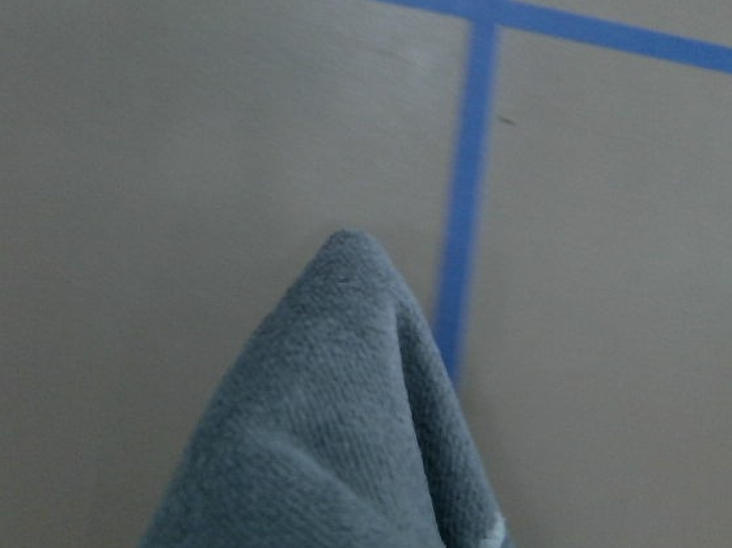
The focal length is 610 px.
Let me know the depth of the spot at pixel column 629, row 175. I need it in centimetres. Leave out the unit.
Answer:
20.0
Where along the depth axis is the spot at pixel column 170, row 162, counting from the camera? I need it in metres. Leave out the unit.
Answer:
0.176
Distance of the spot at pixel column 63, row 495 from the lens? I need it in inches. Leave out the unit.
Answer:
6.3
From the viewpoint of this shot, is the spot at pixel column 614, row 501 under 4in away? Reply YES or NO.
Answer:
NO
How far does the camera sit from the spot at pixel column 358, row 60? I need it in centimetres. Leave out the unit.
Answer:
19.0
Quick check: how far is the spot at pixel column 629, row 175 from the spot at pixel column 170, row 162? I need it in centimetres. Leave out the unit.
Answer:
14.7
